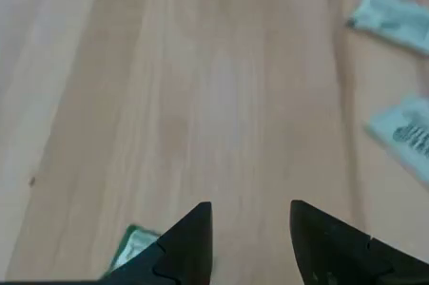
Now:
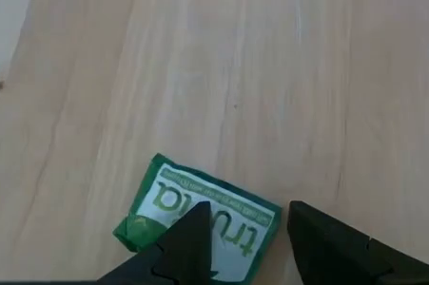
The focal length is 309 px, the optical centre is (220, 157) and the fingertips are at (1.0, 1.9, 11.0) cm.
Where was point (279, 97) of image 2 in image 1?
[217, 175]
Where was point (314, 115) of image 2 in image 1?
[241, 186]
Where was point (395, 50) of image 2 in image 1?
[295, 135]
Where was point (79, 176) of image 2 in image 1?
[85, 240]
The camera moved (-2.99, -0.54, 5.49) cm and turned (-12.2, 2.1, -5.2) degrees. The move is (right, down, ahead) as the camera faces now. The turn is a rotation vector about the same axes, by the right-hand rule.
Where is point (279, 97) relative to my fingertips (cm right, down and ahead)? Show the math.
Match in image 1: (217, 175)
Lens distortion: small
With the camera's turn undone = (217, 175) rotated by (12.2, -2.1, 5.2) degrees = (207, 108)
Disparity in x = 207 - 279 = -72 px
Pixels from centre = 207 - 220 = -13 px
Depth = (focal length * move right - pixels from centre * move ahead) / disparity = (309 * (-2.99) - (-13) * 5.49) / (-72) = (-923.91 - (-71.37)) / (-72) = -852.54 / (-72) = 11.8 cm
Right of the camera = (x - centre x) * depth / focal length = (279 - 220) * 11.8 / 309 = 2.3 cm
Down from the camera = (y - centre y) * depth / focal length = (97 - 157) * 11.8 / 309 = -2.3 cm
From the fingertips = (right, down, depth) - fingertips = (2.3, -2.3, 11.8) - (1.0, 1.9, 11.0) = (1.3, -4.2, 0.8) cm
Would closing now pinch that exact spot? no
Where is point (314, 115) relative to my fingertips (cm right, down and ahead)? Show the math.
Match in image 1: (241, 186)
Lens distortion: small
With the camera's turn undone = (241, 186) rotated by (12.2, -2.1, 5.2) degrees = (230, 121)
Disparity in x = 230 - 314 = -84 px
Pixels from centre = 230 - 220 = 10 px
Depth = (focal length * move right - pixels from centre * move ahead) / disparity = (309 * (-2.99) - 10 * 5.49) / (-84) = (-923.91 - 54.9) / (-84) = -978.81 / (-84) = 11.7 cm
Right of the camera = (x - centre x) * depth / focal length = (314 - 220) * 11.7 / 309 = 3.6 cm
Down from the camera = (y - centre y) * depth / focal length = (115 - 157) * 11.7 / 309 = -1.6 cm
From the fingertips = (right, down, depth) - fingertips = (3.6, -1.6, 11.7) - (1.0, 1.9, 11.0) = (2.6, -3.5, 0.7) cm
Would closing now pinch that exact spot? no
